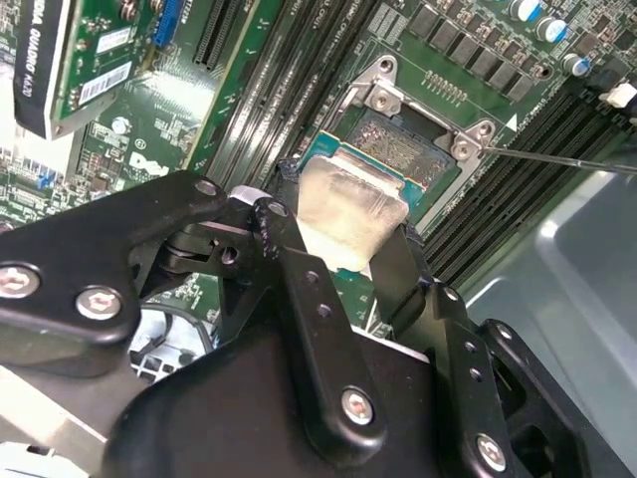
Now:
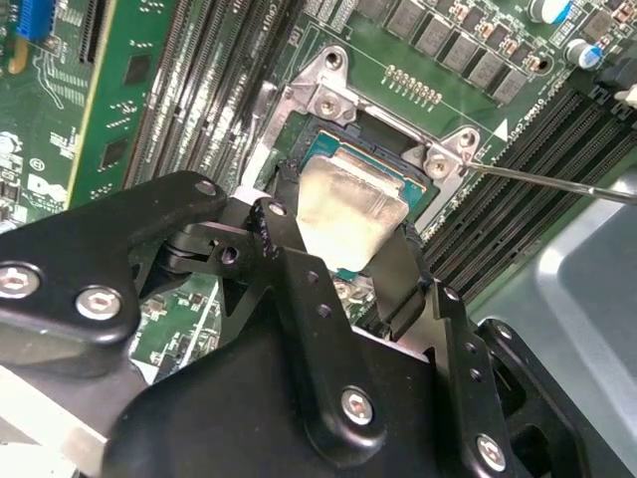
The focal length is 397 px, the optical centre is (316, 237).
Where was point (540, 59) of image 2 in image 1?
[544, 68]
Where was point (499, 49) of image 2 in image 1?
[512, 60]
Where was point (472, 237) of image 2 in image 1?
[485, 209]
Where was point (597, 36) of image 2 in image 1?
[586, 51]
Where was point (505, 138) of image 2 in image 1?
[514, 129]
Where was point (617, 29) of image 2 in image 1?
[601, 46]
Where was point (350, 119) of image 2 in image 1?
[395, 112]
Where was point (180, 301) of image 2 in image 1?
hidden
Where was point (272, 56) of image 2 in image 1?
[341, 62]
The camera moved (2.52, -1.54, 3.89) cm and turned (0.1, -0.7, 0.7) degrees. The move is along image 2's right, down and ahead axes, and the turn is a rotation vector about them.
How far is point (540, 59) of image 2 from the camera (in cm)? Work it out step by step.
Same point in image 1: (544, 68)
Lens distortion: small
With the camera's turn undone = (544, 68) rotated by (-0.1, 0.7, -0.7) degrees = (548, 65)
Parallax in x = 548 - 540 = 8 px, too small to triangulate
Depth by eye ≈ 12.8 cm
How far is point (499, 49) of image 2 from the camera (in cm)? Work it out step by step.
Same point in image 1: (512, 60)
Lens distortion: small
With the camera's turn undone = (512, 60) rotated by (-0.1, 0.7, -0.7) degrees = (516, 57)
Parallax in x = 516 - 499 = 17 px
Pixels from centre = 516 - 316 = 200 px
Depth = (focal length × move right - pixels from centre × move ahead) / parallax = (397 × 2.52 - 200 × 3.89) / 17 = (1000.44 - 778) / 17 = 222.44 / 17 = 13.1 cm
